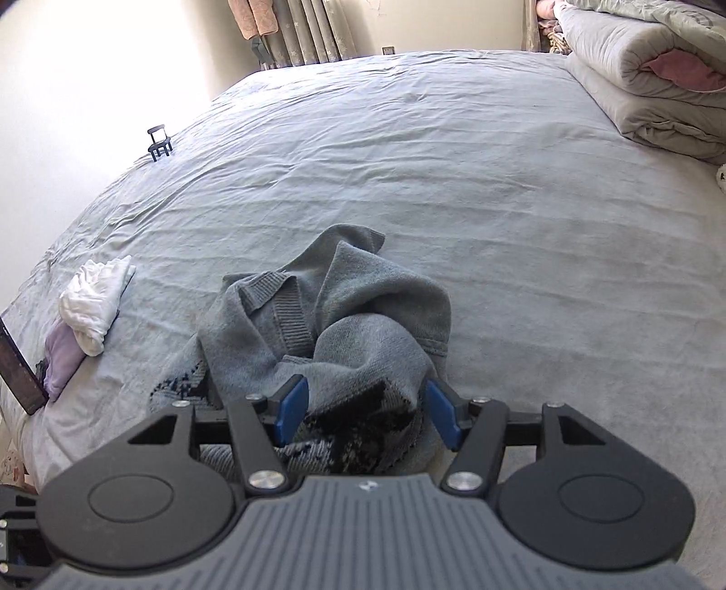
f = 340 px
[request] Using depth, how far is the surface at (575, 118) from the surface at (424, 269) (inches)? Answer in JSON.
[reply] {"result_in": 20}
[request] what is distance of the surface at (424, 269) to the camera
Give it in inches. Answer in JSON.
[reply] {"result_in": 13}
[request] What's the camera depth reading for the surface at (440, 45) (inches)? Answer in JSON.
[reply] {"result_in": 72}
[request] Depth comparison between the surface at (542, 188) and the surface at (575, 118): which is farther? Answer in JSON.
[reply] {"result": "surface at (575, 118)"}
